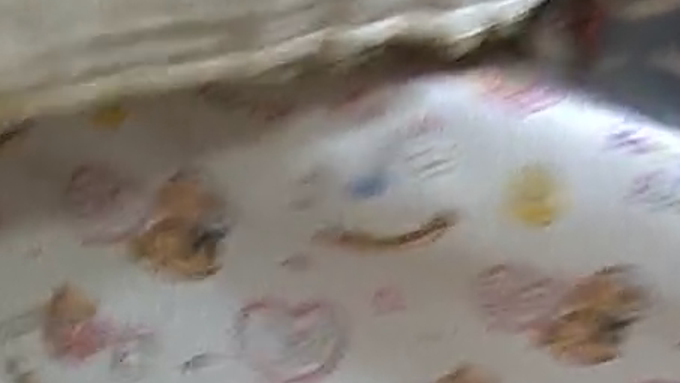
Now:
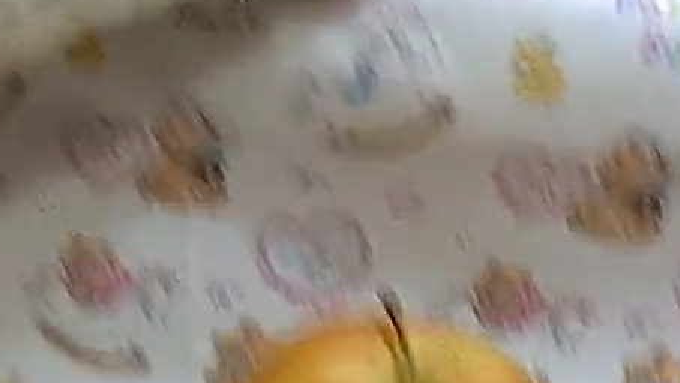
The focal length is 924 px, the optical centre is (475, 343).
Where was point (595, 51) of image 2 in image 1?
[590, 186]
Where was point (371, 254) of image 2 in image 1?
[347, 344]
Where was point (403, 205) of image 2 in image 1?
[385, 302]
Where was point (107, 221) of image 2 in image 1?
[94, 276]
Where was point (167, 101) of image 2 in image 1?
[177, 171]
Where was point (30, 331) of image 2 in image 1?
out of view
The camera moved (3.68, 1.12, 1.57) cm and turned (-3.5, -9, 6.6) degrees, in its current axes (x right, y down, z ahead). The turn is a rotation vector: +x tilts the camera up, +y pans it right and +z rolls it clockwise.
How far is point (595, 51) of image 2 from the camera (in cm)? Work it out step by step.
Match in image 1: (590, 186)
Lens distortion: too large to triangulate
Depth by eye ≈ 24.6 cm
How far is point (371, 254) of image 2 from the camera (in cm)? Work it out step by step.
Match in image 1: (347, 344)
Lens distortion: small
With the camera's turn undone = (347, 344) rotated by (3.5, 9, -6.6) degrees = (490, 294)
Shift in x = 490 − 371 = 119 px
Pixels from centre = 490 − 475 = 15 px
Depth = (focal length × move right − pixels from centre × move ahead) / shift = (924 × 3.68 − 15 × 1.57) / 119 = (3400.32 − 23.55) / 119 = 3376.77 / 119 = 28.4 cm
